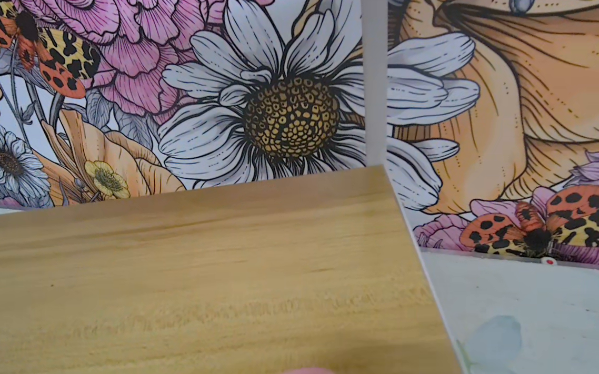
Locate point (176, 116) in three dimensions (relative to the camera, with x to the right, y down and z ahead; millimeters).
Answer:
(-135, -69, 405)

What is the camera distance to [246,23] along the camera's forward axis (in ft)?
1.084

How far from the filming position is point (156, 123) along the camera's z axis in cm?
41.8

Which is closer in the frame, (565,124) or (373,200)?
(373,200)

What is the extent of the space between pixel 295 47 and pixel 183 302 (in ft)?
0.802

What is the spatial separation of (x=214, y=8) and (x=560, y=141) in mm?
317

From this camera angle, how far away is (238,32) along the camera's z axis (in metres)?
0.337

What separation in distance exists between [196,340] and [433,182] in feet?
0.961

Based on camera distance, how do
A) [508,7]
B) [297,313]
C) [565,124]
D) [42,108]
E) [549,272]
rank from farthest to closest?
[42,108], [549,272], [565,124], [508,7], [297,313]

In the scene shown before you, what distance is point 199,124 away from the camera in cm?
40.2

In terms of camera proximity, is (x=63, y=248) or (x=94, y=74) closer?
(x=63, y=248)

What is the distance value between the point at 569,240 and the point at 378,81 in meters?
0.302

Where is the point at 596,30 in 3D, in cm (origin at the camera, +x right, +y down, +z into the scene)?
(21.0, -10.2, 26.0)

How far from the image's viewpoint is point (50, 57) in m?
0.411

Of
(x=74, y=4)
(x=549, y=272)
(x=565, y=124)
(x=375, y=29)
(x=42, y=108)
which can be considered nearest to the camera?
(x=375, y=29)

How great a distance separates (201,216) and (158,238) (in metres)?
0.024

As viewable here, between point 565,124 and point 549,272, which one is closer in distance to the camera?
point 565,124

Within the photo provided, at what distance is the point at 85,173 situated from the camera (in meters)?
0.500

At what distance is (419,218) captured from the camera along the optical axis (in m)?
0.387

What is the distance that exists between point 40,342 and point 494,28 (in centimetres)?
33.3

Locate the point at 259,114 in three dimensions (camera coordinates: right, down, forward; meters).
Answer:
(-0.040, -0.066, 0.373)

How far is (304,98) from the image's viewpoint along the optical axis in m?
0.350

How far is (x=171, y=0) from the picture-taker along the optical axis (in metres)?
0.339
